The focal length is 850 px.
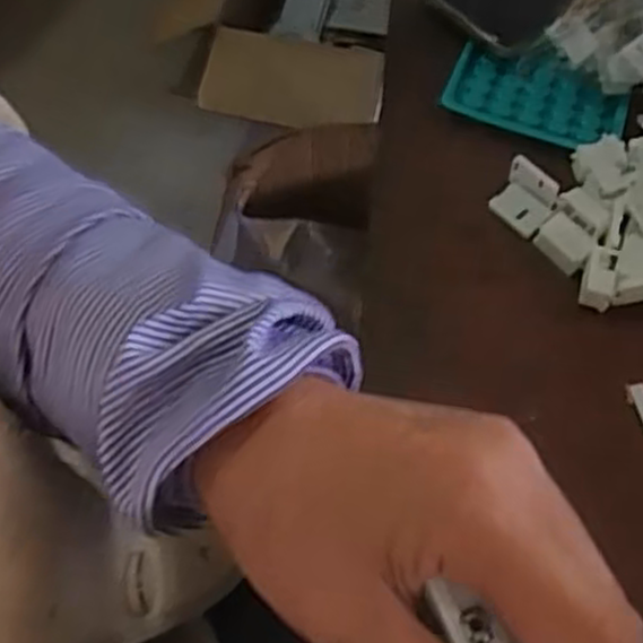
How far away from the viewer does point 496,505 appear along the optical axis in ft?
0.68

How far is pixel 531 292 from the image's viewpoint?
0.40 meters

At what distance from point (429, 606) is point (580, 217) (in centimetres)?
23.3

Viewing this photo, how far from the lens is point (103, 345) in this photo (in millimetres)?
272

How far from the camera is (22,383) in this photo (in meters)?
0.29

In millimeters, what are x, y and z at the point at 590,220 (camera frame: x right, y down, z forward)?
(129, -48, 394)

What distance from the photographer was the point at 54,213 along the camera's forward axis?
0.31 m

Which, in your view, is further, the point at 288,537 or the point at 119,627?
the point at 119,627

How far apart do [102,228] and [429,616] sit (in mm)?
171

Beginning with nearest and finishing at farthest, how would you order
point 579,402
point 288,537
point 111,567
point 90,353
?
1. point 288,537
2. point 90,353
3. point 111,567
4. point 579,402

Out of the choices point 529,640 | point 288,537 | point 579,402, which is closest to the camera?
point 529,640

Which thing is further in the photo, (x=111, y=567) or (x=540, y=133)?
(x=540, y=133)

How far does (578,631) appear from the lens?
0.648 feet

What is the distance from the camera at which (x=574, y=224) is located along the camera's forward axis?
0.40m

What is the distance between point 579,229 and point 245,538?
234 mm

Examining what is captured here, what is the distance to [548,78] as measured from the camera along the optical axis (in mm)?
446

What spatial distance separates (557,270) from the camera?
0.39 metres

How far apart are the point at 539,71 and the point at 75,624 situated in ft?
1.11

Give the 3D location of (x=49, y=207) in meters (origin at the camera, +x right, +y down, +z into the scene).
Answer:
(-0.097, -0.042, 0.318)

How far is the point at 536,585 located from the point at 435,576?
2.7cm

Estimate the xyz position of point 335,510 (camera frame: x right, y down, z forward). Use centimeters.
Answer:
(0.4, 4.7, 22.5)

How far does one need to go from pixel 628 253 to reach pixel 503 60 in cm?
13.4

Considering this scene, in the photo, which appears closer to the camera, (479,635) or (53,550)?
(479,635)
